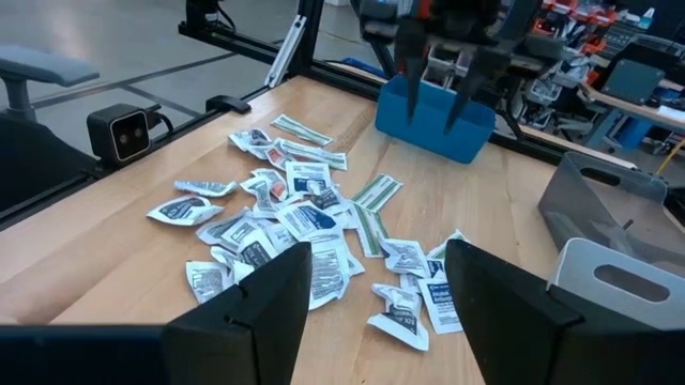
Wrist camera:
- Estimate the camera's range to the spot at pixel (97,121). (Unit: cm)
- 31.7 cm
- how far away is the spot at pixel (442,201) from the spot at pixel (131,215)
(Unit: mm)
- 348 mm
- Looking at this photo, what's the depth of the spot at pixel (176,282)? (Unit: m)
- 0.261 m
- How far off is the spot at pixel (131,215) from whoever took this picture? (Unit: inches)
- 11.9 in
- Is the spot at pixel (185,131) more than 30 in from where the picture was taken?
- No
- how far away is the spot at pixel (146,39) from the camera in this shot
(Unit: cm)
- 297.9 cm
